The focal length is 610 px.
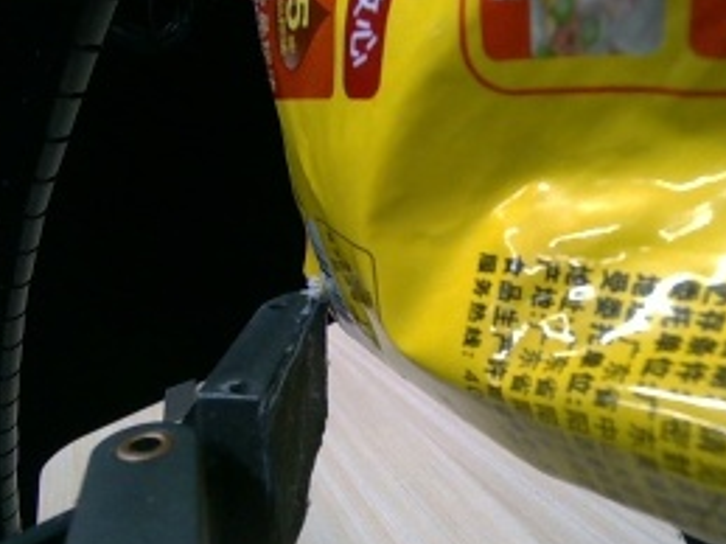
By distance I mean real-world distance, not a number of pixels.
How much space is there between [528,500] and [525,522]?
1.2 cm

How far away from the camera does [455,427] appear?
11.93 inches

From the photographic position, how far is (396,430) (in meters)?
0.316

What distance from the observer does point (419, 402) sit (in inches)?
13.09

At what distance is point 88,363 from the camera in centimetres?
84.2

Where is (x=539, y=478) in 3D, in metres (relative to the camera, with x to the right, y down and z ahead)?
(0.077, 0.090, 0.256)

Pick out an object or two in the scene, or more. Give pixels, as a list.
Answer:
- bag (690,234)

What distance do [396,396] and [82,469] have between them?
0.625 feet

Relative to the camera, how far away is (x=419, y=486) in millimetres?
273

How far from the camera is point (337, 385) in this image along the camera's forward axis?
0.373 meters

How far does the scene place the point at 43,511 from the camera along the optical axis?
1.120ft

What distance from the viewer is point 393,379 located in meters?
0.361

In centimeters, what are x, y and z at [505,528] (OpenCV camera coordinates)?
(5.7, 10.3, 23.7)

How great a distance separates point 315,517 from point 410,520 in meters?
0.046
